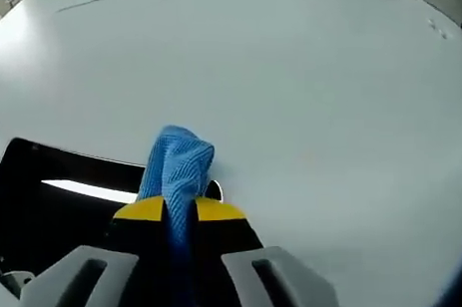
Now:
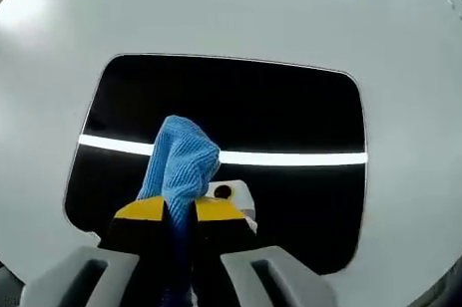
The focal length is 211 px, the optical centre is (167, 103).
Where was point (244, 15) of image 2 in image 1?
[117, 100]
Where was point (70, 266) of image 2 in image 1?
on the gripper
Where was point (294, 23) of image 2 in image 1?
[169, 106]
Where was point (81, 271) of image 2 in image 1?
on the gripper
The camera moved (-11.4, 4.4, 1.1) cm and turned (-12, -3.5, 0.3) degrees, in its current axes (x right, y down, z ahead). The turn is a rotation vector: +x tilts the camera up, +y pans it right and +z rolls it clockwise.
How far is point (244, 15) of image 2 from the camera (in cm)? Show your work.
Match in image 1: (117, 100)
Lens distortion: too large to triangulate
Depth by eye ≈ 18.8 cm
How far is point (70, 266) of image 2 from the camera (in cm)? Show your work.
Match in image 1: it moves with the camera, so can't triangulate
Depth by eye ≈ 4.4 cm
